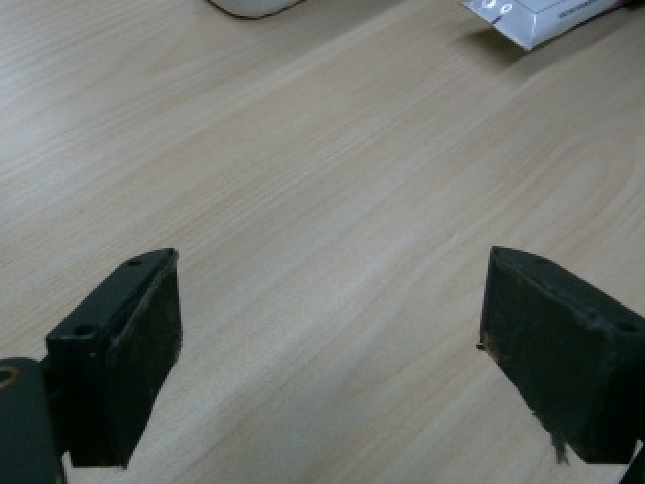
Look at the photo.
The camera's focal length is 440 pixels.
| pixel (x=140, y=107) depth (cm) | 20 |
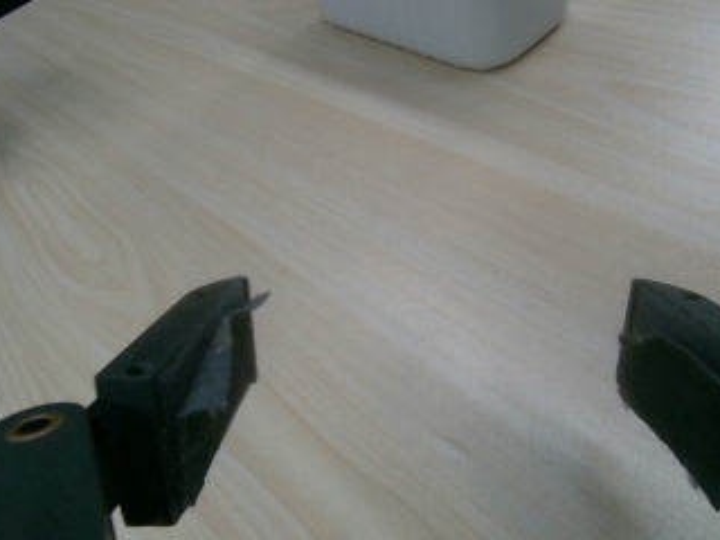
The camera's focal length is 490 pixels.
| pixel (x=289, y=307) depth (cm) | 18 |
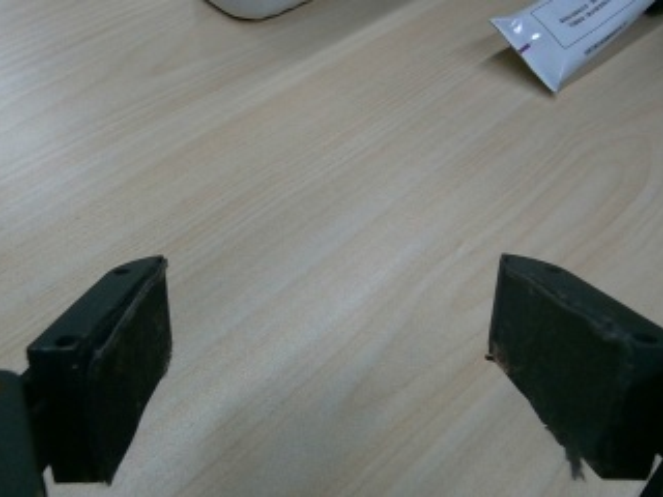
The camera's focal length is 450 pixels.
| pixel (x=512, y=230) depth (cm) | 17 |
